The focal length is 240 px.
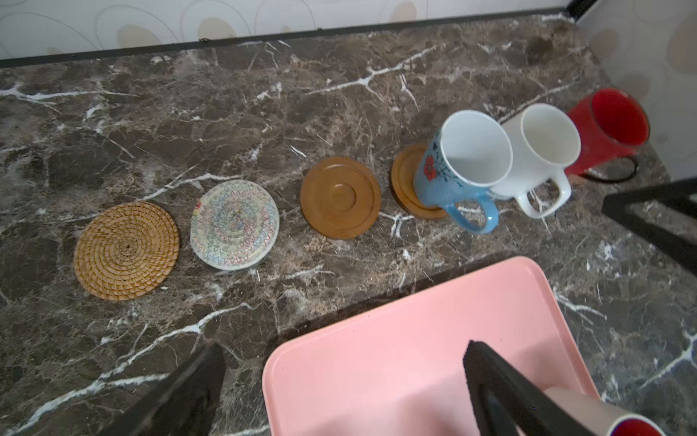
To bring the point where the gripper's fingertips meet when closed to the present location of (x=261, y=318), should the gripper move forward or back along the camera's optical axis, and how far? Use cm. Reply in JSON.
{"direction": "forward", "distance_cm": 19.1}

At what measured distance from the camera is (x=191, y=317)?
276 mm

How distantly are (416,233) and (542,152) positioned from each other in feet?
0.683

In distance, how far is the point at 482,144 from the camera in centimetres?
28.2

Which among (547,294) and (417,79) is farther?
(417,79)

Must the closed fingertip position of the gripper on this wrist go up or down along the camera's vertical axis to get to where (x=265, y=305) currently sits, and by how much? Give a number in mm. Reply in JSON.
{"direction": "down", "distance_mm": 45}

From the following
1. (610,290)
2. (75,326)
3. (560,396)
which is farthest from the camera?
(610,290)

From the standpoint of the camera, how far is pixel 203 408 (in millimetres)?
81

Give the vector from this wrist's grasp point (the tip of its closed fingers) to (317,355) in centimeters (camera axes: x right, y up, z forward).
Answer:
(-3.2, -9.6, 18.6)

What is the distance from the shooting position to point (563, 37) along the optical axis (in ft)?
1.620

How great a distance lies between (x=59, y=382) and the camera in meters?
0.245

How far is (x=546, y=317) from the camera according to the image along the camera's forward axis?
329mm

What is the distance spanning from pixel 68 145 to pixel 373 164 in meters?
0.393

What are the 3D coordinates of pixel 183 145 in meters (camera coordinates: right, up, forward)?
(-0.217, 0.091, 0.327)

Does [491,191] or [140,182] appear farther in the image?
[491,191]

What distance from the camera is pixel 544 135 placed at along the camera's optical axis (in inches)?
13.07

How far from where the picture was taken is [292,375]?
0.271 metres

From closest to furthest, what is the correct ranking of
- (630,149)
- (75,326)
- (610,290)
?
1. (75,326)
2. (630,149)
3. (610,290)

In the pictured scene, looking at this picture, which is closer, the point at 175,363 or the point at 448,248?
the point at 175,363

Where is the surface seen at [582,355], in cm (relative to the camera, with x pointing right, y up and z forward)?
(31.8, -17.1, 32.6)

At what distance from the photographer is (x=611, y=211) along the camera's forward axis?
185 millimetres

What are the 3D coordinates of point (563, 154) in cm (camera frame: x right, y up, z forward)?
(27.5, 7.6, 30.7)

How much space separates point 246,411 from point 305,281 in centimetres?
13.8

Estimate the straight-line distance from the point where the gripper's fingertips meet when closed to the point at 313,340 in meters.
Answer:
0.208

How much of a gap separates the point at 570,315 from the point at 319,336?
1.142ft

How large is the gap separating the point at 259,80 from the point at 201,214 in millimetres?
208

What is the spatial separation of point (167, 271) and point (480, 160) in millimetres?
384
